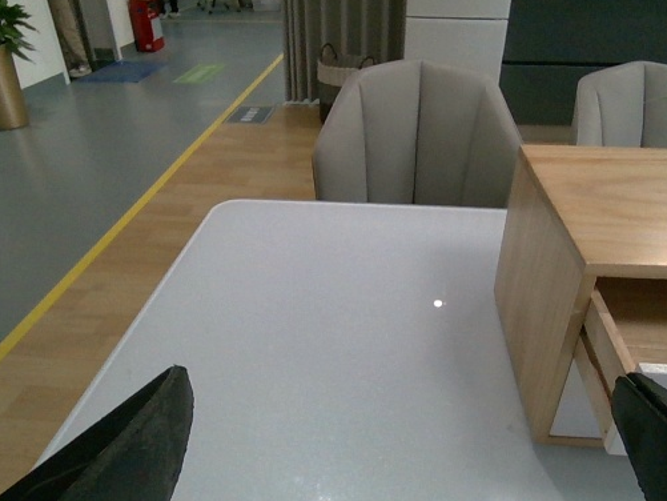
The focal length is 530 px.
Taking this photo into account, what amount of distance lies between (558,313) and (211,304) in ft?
1.46

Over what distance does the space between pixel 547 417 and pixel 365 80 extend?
836 millimetres

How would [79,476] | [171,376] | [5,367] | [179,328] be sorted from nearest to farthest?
[79,476] < [171,376] < [179,328] < [5,367]

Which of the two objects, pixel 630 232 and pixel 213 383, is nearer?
pixel 630 232

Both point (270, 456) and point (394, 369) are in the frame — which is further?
point (394, 369)

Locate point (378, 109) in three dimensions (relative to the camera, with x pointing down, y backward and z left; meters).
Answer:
(-0.298, -1.143, -0.097)

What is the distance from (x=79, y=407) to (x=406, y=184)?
2.842 ft

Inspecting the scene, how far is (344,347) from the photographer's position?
63.1cm

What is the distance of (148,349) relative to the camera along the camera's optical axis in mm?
626

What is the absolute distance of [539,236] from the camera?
49.9 centimetres

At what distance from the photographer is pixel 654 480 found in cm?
8.6

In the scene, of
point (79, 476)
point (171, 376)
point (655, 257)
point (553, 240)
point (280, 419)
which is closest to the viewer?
point (79, 476)

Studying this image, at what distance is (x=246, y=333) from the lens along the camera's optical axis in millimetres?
655

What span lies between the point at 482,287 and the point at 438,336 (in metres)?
0.14

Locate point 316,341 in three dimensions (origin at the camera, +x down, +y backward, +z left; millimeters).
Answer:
(111, -641, 21)

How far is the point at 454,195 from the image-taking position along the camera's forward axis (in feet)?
4.01

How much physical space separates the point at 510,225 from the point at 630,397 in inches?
22.03

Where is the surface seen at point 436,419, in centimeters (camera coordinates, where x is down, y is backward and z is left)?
(17.1, -53.0, -10.4)

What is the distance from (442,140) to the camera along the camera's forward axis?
3.874 ft

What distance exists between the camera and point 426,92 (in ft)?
3.78

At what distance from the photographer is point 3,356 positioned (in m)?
1.64

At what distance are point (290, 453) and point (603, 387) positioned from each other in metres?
0.28
